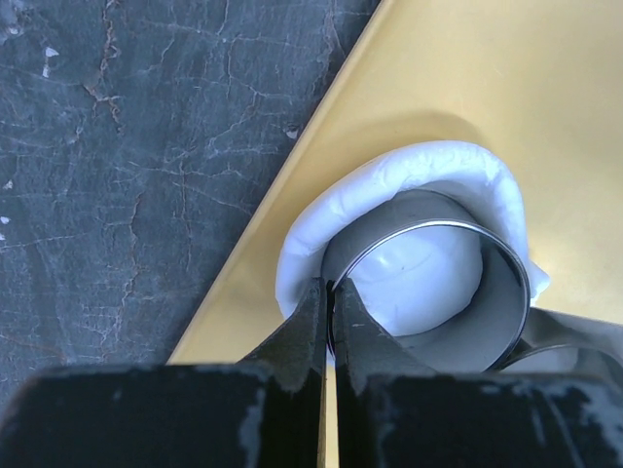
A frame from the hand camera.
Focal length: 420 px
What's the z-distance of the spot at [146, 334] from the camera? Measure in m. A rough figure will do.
Its depth is about 0.18 m.

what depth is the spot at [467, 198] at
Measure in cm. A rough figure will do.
Somewhere near 14 cm.

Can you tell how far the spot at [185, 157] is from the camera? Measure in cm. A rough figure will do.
It's roughly 14 cm from the lens.

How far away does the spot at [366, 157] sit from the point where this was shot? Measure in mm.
148 mm from the camera.

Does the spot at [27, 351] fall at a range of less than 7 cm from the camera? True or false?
False

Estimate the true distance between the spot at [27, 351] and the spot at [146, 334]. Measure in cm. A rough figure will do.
Best guess: 5 cm.

